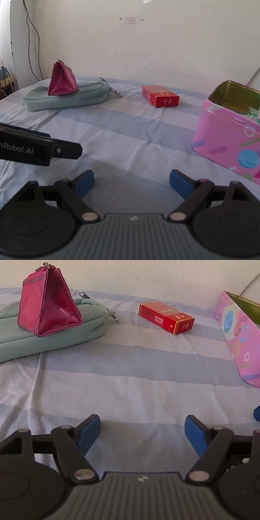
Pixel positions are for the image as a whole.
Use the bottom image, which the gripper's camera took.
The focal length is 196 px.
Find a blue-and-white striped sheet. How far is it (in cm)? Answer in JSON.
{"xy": [120, 382], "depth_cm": 20.4}
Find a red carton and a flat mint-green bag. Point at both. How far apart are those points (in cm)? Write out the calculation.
Red carton: at (166, 317), depth ≈ 30.6 cm
Flat mint-green bag: at (29, 336), depth ≈ 18.8 cm
Offset across the image ≈ 17.1 cm
Depth offset = 30.6 - 18.8 = 11.8 cm
Total distance = √(offset across the image² + depth offset²) = √(17.1² + 11.8²) = 20.8 cm
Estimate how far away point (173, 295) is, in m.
0.453
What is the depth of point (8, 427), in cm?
13.4
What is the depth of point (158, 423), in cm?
17.4
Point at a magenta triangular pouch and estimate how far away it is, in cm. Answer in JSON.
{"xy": [48, 306], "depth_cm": 16.6}
